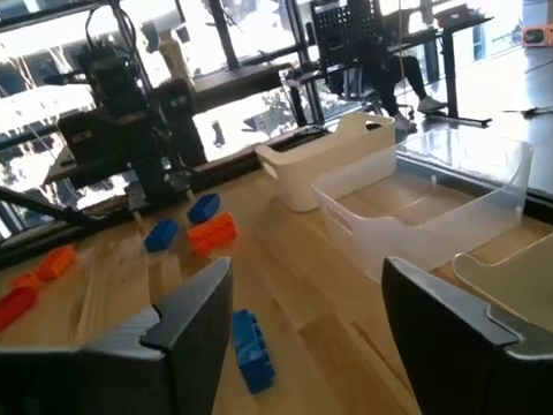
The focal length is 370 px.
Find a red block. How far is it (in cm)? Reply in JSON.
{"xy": [7, 310], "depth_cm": 49.2}
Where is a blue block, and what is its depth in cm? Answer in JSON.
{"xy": [250, 347], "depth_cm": 29.2}
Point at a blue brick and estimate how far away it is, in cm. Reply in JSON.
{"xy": [204, 209], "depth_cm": 61.2}
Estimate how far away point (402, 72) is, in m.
3.167
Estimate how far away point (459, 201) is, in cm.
45.9
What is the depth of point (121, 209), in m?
0.717
